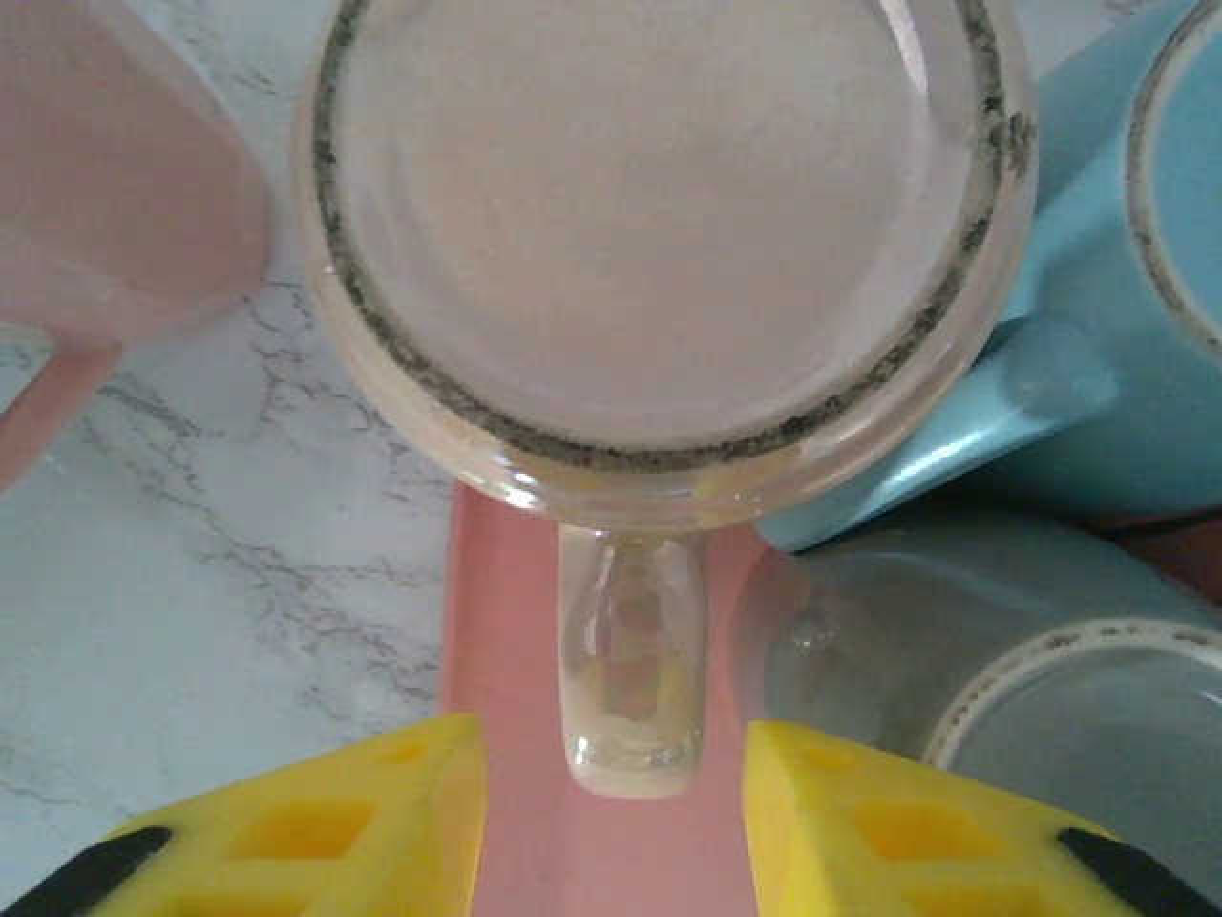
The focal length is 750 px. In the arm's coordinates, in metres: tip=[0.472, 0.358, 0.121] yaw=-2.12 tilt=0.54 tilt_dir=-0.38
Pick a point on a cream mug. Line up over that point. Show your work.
Cream mug: at (650, 209)
Spot straight below the gripper: (617, 748)
Gap right in the image ~ 0.006 m
Gap up in the image ~ 0.061 m
Image right, in the arm's axes = (cos(yaw), sin(yaw)) = (cos(-2.12), sin(-2.12)) = (-0.522, -0.853)
Image up, in the arm's axes = (-sin(yaw), cos(yaw)) = (0.853, -0.522)
Move = gap right * image right + gap up * image up = 0.006 * (-0.522, -0.853) + 0.061 * (0.853, -0.522) = (0.049, -0.037) m
Target = tip + move = (0.472, 0.358) + (0.049, -0.037) = (0.521, 0.321) m
Distance to move = sqrt(0.049**2 + (-0.037)**2) = 0.061 m
Already lined up (within 0.02 m)? 0.061 >= 0.02, so no
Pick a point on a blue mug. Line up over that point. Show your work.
Blue mug: at (1127, 430)
Spot straight below the gripper: (617, 748)
Gap right in the image ~ 0.067 m
Gap up in the image ~ 0.041 m
Image right, in the arm's axes = (cos(yaw), sin(yaw)) = (cos(-2.12), sin(-2.12)) = (-0.522, -0.853)
Image up, in the arm's axes = (-sin(yaw), cos(yaw)) = (0.853, -0.522)
Move = gap right * image right + gap up * image up = 0.067 * (-0.522, -0.853) + 0.041 * (0.853, -0.522) = (0.000, -0.079) m
Target = tip + move = (0.472, 0.358) + (0.000, -0.079) = (0.472, 0.279) m
Distance to move = sqrt(0.000**2 + (-0.079)**2) = 0.079 m
Already lined up (within 0.02 m)? 0.079 >= 0.02, so no
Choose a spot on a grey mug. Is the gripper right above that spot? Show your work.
Grey mug: at (1032, 746)
Spot straight below the gripper: (617, 748)
Gap right in the image ~ 0.049 m
Gap up in the image ~ 0.003 m
Image right, in the arm's axes = (cos(yaw), sin(yaw)) = (cos(-2.12), sin(-2.12)) = (-0.522, -0.853)
Image up, in the arm's axes = (-sin(yaw), cos(yaw)) = (0.853, -0.522)
Move = gap right * image right + gap up * image up = 0.049 * (-0.522, -0.853) + 0.003 * (0.853, -0.522) = (-0.023, -0.043) m
Target = tip + move = (0.472, 0.358) + (-0.023, -0.043) = (0.449, 0.315) m
Distance to move = sqrt((-0.023)**2 + (-0.043)**2) = 0.049 m
Lined up (within 0.02 m)? 0.049 >= 0.02, so no
